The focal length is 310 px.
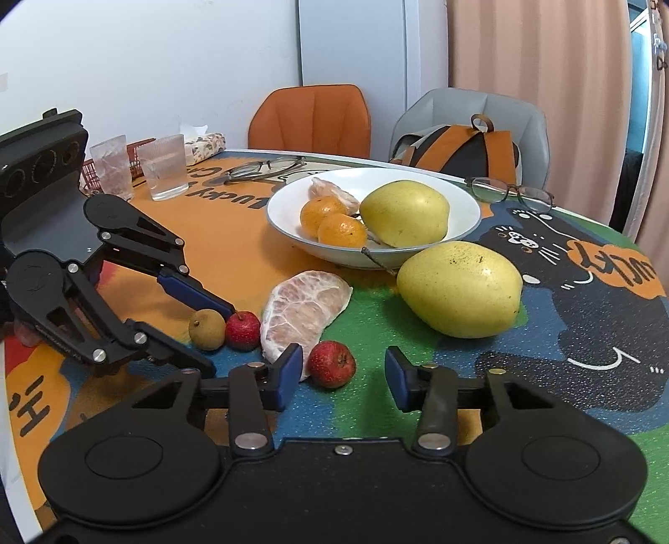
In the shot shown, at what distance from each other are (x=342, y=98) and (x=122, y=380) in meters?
1.152

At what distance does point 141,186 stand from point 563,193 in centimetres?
161.1

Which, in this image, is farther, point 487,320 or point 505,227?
point 505,227

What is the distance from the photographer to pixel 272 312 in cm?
18.9

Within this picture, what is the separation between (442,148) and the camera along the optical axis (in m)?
0.707

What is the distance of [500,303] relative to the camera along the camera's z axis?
159 mm

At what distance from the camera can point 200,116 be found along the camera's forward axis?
89.4cm

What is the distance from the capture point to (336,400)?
16.2cm

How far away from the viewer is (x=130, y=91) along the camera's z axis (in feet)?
2.136

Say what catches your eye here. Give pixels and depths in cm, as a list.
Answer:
- red fruit [331, 363]: 15.8 cm

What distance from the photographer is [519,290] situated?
164mm

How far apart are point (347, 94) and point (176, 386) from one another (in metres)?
1.191

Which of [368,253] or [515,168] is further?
[515,168]

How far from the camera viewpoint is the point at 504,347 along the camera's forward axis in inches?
7.28

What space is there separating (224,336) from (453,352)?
145 millimetres

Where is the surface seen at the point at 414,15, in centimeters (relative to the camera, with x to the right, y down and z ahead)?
(25.2, -92.1, 79.5)

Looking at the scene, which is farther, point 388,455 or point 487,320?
point 487,320

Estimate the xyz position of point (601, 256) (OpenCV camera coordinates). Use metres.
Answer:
(0.306, -0.024, 0.275)
